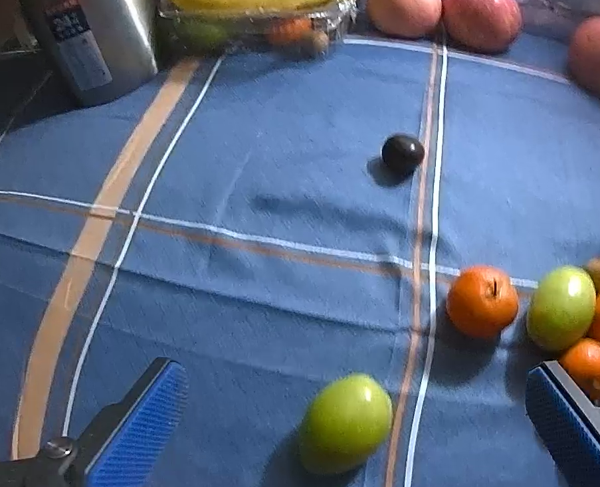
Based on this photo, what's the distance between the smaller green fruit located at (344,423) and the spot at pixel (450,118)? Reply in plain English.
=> It's about 24 cm.
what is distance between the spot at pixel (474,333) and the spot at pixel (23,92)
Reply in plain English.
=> They're about 52 cm apart.
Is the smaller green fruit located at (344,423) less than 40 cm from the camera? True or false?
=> true
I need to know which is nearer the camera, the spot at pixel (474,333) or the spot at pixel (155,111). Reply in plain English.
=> Should be the spot at pixel (474,333).
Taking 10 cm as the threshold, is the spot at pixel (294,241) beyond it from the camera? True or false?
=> true
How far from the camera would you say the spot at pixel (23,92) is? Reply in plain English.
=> Somewhere near 38 cm.
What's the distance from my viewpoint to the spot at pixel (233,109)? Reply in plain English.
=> I'd say 32 cm.
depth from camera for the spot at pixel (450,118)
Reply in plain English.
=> The depth is 29 cm.
